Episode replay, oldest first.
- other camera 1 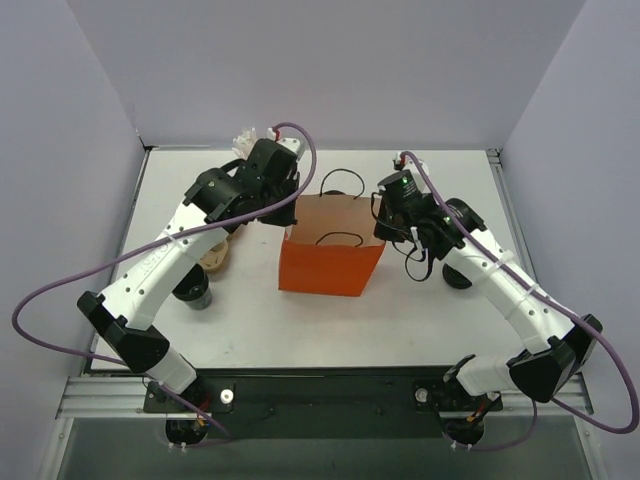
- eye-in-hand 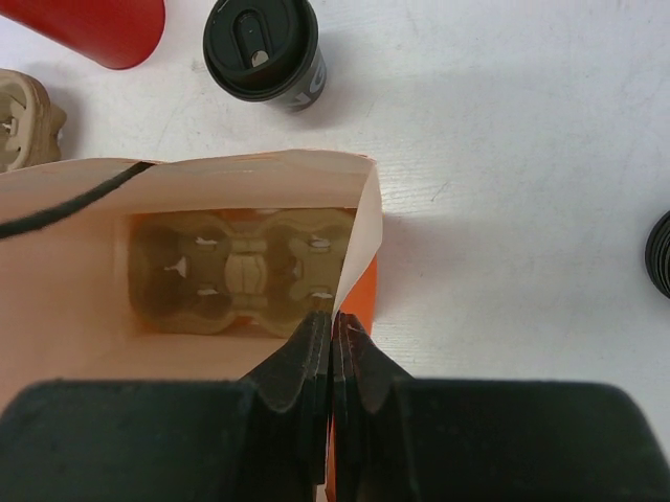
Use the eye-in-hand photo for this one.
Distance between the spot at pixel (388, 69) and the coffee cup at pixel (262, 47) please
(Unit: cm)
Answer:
13.1
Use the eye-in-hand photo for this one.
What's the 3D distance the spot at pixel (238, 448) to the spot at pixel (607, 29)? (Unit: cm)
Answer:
42.8
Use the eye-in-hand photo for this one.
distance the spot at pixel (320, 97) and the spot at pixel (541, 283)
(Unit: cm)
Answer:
26.2
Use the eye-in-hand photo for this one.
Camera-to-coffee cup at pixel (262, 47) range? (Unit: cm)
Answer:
29.6
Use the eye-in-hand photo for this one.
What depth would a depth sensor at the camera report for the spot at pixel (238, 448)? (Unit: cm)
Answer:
3.2
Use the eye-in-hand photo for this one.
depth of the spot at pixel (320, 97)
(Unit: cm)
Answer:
39.1
